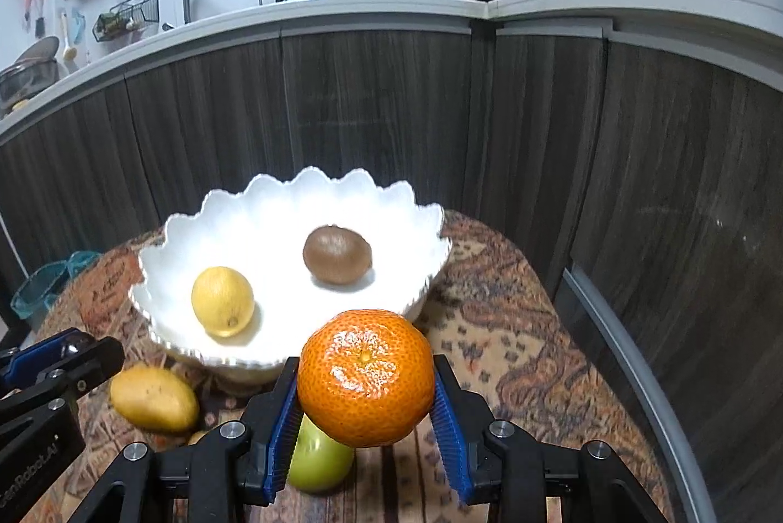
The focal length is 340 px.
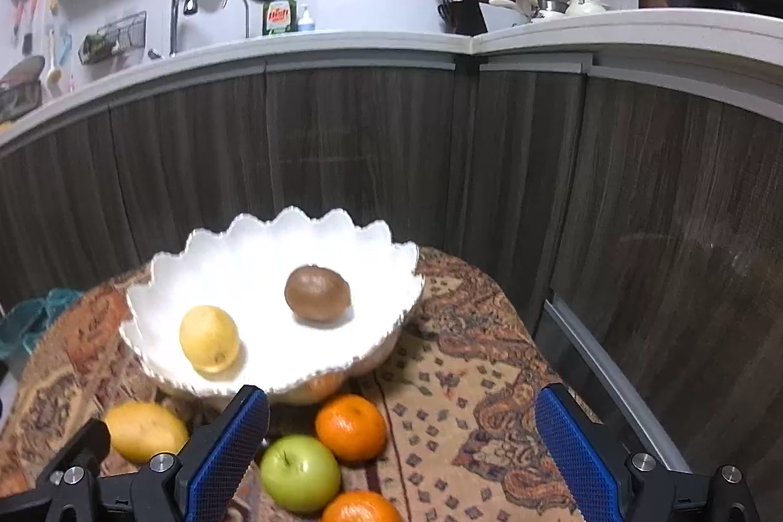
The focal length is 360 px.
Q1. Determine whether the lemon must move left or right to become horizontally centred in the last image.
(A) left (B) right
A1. B

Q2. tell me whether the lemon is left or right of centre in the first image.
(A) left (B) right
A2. A

